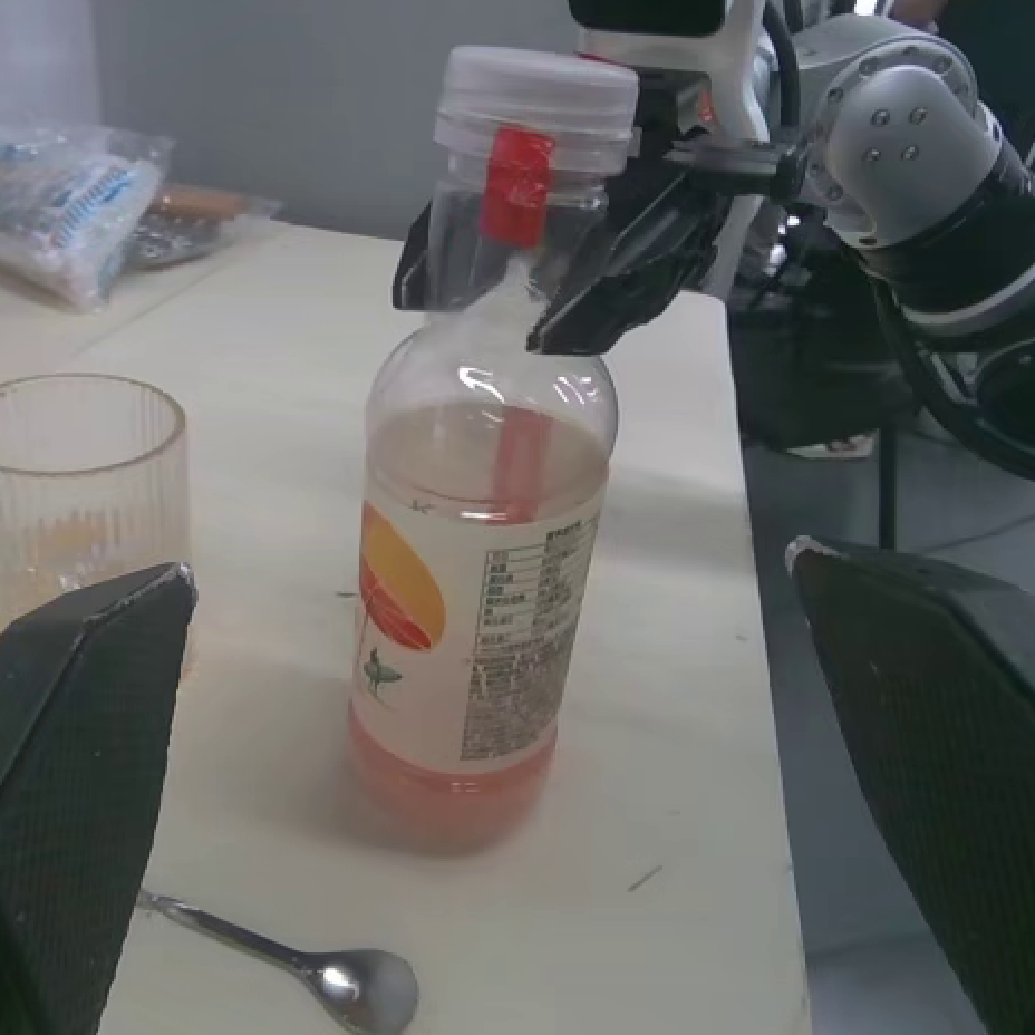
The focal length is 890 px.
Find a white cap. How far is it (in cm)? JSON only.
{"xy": [574, 99], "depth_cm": 17.6}
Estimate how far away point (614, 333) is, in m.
0.206
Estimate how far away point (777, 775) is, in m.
0.283
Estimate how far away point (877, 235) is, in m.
0.304
